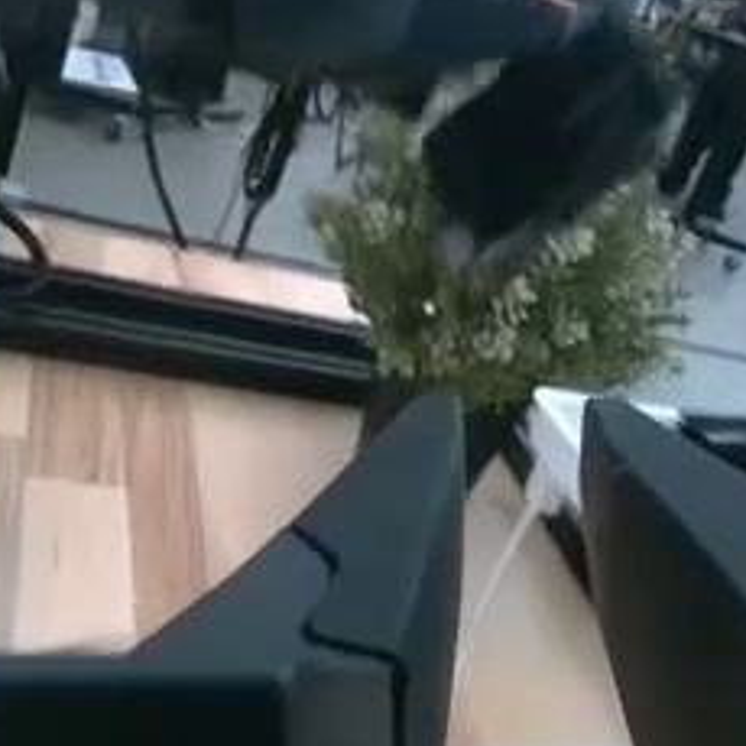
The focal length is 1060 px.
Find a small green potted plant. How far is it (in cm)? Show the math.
Location: (562, 316)
Opposite edges: (360, 311), (671, 232)
Apparent span = √((671 - 360)² + (311 - 232)²) = 321 px
True span ≈ 14.5 cm
Distance from the camera = focal length × true span / apparent span = 1060 × 14.5 / 321 = 47.9 cm
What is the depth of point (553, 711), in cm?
42.7
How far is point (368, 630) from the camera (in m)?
0.061
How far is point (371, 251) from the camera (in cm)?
46.2
